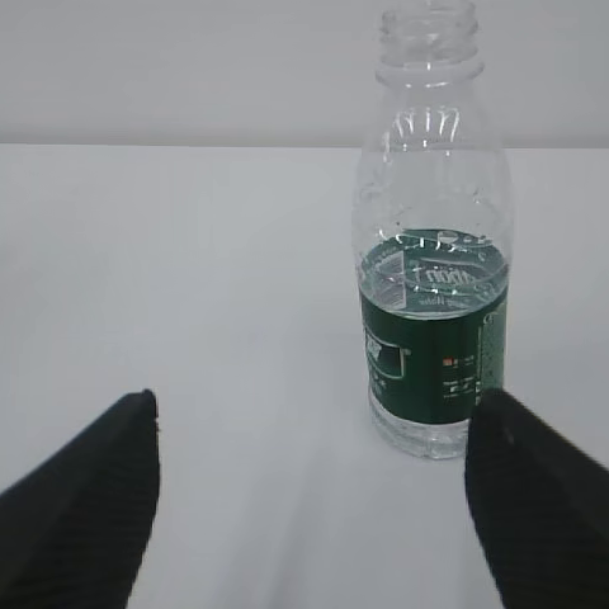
Is the separation between the bottle and the tool tip below 20 cm?
yes
